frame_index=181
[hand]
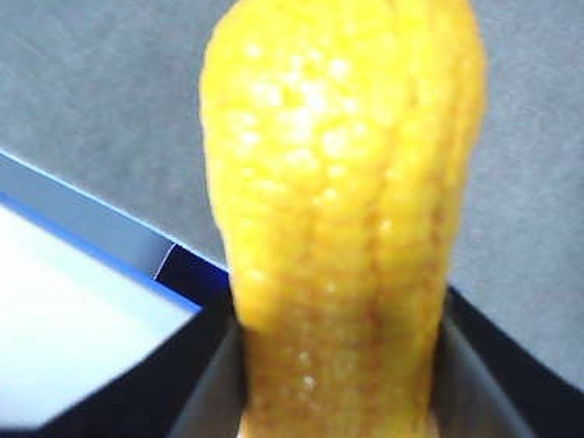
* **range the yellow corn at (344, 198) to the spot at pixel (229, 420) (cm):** 4.2
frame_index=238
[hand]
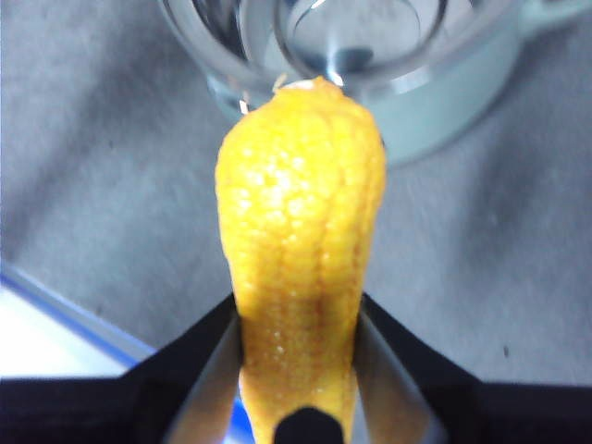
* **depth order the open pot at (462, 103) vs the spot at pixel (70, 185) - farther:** spot at pixel (70, 185)
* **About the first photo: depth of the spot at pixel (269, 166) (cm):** 9.5
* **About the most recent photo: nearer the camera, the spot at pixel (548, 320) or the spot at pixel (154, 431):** spot at pixel (154, 431)
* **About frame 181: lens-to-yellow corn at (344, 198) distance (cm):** 9.5
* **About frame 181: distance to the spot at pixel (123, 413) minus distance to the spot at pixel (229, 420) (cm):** -2.6
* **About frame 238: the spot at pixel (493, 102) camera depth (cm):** 33.3
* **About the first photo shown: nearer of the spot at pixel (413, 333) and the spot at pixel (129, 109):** spot at pixel (413, 333)
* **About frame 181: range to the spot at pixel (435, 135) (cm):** 9.4
